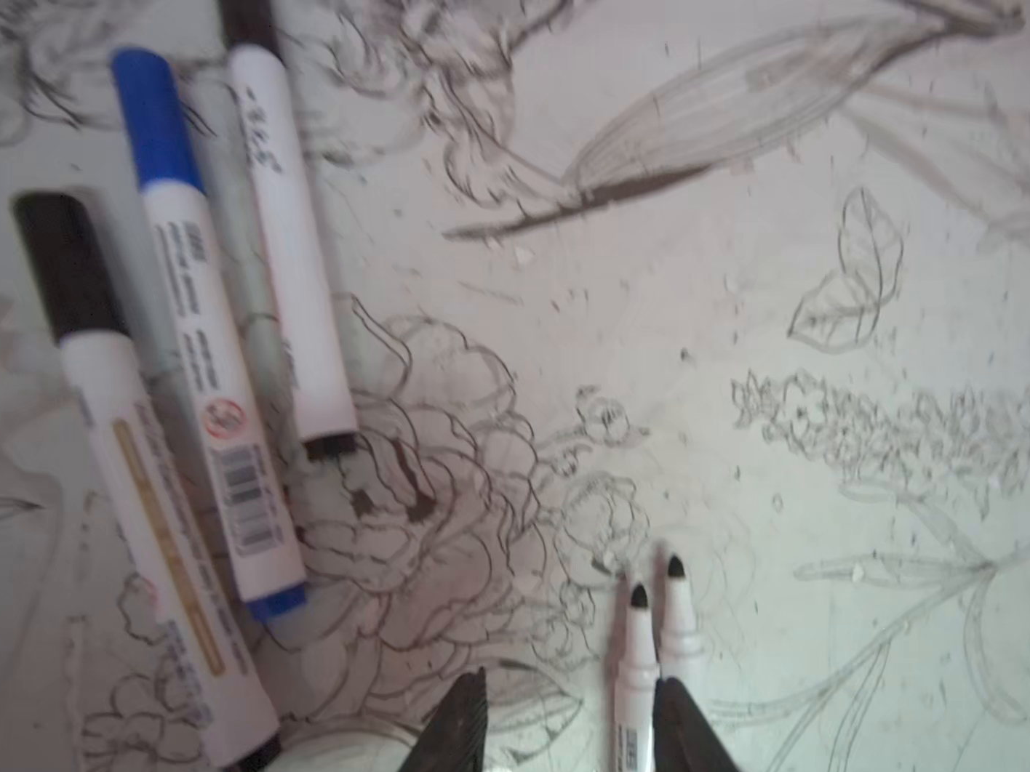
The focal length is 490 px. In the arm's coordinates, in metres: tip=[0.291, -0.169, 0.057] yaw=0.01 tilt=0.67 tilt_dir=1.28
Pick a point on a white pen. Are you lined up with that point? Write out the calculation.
White pen: pixel (636, 682)
Going straight down, the gripper lands at: (525, 647)
Offset right in the image ≈ 0.030 m
Offset up in the image ≈ -0.009 m
Image right, in the arm's axes = (cos(yaw), sin(yaw)) = (cos(0.01), sin(0.01)) = (1.000, 0.010)
Image up, in the arm's axes = (-sin(yaw), cos(yaw)) = (-0.010, 1.000)
Move = offset right × image right + offset up × image up = 0.030 × (1.000, 0.010) + (-0.009) × (-0.010, 1.000) = (0.030, -0.009) m
Goal = tip + move = (0.291, -0.169) + (0.030, -0.009) = (0.321, -0.178) m
Distance to move = √(0.030² + (-0.009)²) = 0.031 m
Lined up (within 0.02 m)? 0.031 ≥ 0.02, so no
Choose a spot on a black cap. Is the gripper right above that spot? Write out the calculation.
Black cap: pixel (54, 222)
Going straight down, the gripper lands at: (525, 647)
Offset right in the image ≈ -0.116 m
Offset up in the image ≈ 0.099 m
Image right, in the arm's axes = (cos(yaw), sin(yaw)) = (cos(0.01), sin(0.01)) = (1.000, 0.010)
Image up, in the arm's axes = (-sin(yaw), cos(yaw)) = (-0.010, 1.000)
Move = offset right × image right + offset up × image up = -0.116 × (1.000, 0.010) + 0.099 × (-0.010, 1.000) = (-0.117, 0.098) m
Goal = tip + move = (0.291, -0.169) + (-0.117, 0.098) = (0.174, -0.071) m
Distance to move = √((-0.117)² + 0.098²) = 0.153 m
Lined up (within 0.02 m)? 0.153 ≥ 0.02, so no
